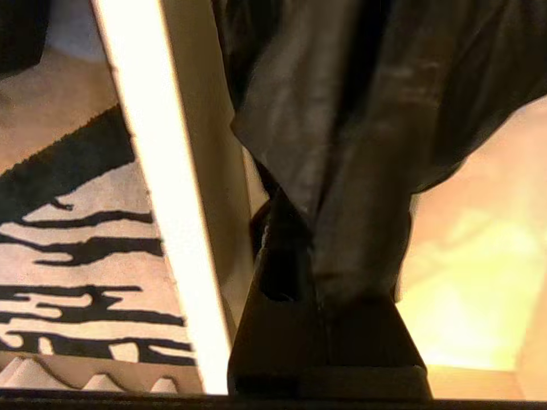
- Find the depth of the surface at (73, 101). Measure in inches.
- Maybe 22.6 in.
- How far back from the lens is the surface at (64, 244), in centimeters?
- It's roughly 72.3 cm from the lens.
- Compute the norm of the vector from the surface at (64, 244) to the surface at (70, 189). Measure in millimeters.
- I'd say 135 mm.
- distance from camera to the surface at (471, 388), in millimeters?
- Roughly 297 mm.
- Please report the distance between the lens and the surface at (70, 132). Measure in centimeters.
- 60.2 cm.
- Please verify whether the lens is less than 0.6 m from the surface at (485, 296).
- Yes
